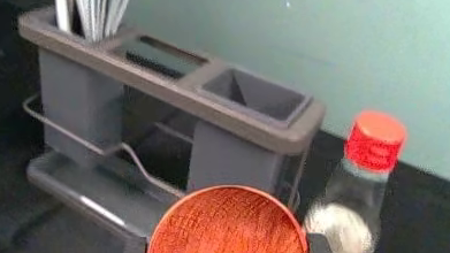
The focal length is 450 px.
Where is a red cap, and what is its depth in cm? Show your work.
Position in the image: (375, 139)
Endpoints: (364, 169), (386, 114)
Apparent span = √((386 − 364)² + (169 − 114)²) = 59 px
Physical span ≈ 3.5 cm
Depth = focal length × physical span ÷ apparent span = 450 × 3.5 ÷ 59 = 26.7 cm
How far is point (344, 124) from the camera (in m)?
0.875
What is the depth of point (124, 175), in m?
0.434
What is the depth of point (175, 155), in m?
0.486
